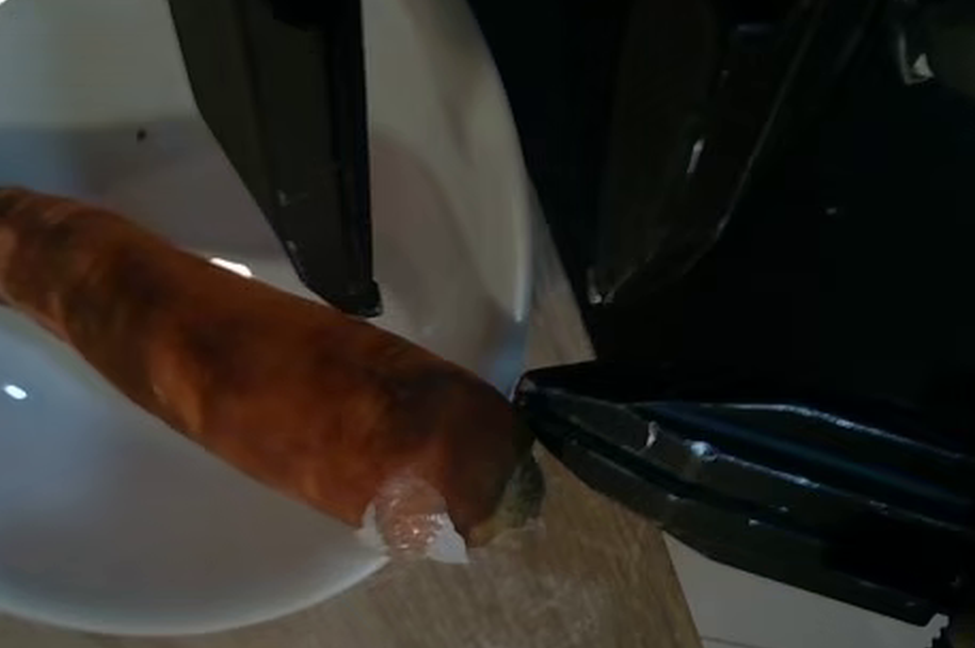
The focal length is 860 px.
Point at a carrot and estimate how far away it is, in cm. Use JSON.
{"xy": [346, 416], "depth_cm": 11.4}
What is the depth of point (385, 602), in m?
0.236
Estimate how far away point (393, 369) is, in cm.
11.4
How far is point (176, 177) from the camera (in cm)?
15.8
